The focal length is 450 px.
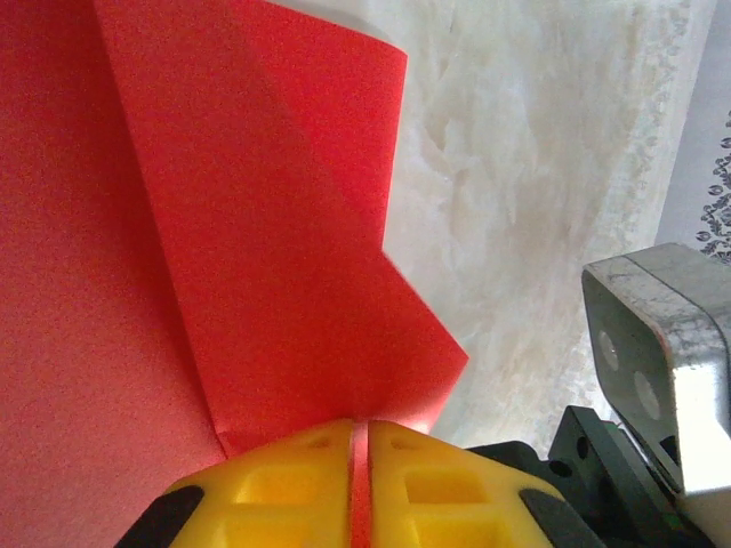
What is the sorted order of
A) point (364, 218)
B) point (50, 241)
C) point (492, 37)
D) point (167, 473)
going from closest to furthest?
point (50, 241) → point (167, 473) → point (364, 218) → point (492, 37)

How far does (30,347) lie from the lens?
0.064 meters

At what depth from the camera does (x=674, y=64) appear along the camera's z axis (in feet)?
1.296

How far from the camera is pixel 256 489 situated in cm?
7.0

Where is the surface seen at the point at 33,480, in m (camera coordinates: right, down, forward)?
(-0.050, 0.031, 0.068)

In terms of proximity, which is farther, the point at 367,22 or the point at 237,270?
the point at 367,22

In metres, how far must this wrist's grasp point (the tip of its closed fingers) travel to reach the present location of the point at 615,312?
0.062

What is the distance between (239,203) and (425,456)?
0.169ft

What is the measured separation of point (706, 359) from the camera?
77 mm

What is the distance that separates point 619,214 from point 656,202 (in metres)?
0.182

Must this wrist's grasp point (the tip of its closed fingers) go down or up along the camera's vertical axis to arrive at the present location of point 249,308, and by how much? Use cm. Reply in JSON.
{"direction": "up", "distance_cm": 2.9}

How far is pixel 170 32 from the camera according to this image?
0.063 m

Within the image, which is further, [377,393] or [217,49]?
[377,393]

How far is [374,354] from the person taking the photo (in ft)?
0.311

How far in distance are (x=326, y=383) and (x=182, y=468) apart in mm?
32

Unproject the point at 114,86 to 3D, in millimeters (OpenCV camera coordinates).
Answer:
(-34, -27, 63)

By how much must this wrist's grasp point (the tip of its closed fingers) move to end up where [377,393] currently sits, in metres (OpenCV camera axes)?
(0.003, -0.009, 0.003)

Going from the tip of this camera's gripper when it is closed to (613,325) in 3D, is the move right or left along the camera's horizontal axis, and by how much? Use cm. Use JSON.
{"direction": "right", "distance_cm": 5.7}

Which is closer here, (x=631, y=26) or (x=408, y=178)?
(x=408, y=178)

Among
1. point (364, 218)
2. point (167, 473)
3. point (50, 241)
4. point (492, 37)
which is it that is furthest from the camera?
point (492, 37)

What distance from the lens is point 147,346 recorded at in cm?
7.5

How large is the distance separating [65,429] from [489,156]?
146mm

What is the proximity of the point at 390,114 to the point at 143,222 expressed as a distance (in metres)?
0.063

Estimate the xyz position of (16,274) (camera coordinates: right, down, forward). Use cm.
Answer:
(-4.7, 0.0, 6.1)

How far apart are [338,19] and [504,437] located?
0.737 ft

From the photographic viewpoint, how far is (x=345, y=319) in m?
0.089

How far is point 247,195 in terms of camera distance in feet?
0.245
